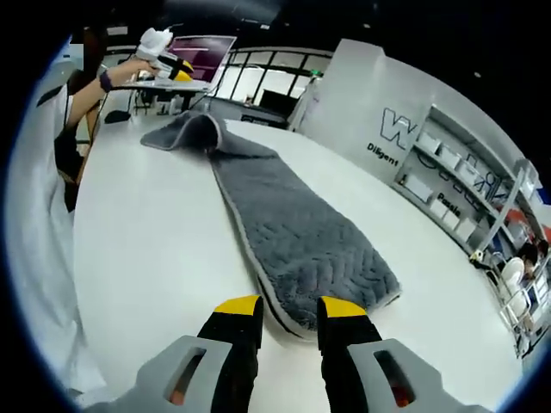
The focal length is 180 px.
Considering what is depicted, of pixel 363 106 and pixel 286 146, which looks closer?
pixel 286 146

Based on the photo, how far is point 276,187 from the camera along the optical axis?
29.1cm

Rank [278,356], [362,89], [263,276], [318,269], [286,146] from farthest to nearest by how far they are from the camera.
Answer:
1. [362,89]
2. [286,146]
3. [318,269]
4. [263,276]
5. [278,356]

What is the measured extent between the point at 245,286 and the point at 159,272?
0.073m

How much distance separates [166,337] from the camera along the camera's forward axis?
7.9 centimetres

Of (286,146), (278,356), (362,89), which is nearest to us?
(278,356)

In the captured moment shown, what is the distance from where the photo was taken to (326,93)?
7.742ft

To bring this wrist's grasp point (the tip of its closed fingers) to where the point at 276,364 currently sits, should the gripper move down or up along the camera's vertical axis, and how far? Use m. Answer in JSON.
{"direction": "down", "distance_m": 0.048}

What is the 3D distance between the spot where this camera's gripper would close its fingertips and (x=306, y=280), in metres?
0.025

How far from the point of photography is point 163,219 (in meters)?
0.158

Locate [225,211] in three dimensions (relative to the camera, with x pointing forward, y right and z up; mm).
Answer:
(211, -73, 4)

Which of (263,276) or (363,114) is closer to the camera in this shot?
(263,276)

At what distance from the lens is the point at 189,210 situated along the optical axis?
0.614 feet

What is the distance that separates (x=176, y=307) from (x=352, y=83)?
10.207 feet

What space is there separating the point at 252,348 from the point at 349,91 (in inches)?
120.40

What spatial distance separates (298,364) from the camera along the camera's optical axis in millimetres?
98

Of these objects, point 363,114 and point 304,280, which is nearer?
point 304,280

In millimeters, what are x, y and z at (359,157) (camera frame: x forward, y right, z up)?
(2517, 1120, 862)

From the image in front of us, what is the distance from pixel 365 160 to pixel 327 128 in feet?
2.535

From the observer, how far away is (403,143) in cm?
207.8

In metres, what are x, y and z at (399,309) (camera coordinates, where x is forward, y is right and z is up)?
(0.176, 0.146, -0.121)

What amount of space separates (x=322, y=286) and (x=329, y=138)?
286.7 centimetres

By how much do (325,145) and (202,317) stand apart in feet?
9.661

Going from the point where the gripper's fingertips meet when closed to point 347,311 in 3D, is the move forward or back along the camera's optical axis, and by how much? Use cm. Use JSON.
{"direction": "back", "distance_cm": 4.3}

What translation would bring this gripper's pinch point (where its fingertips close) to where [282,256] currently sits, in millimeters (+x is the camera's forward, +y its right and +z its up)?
(44, -14, 15)

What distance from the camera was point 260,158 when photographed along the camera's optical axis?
1.236 feet

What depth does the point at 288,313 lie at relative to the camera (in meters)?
0.118
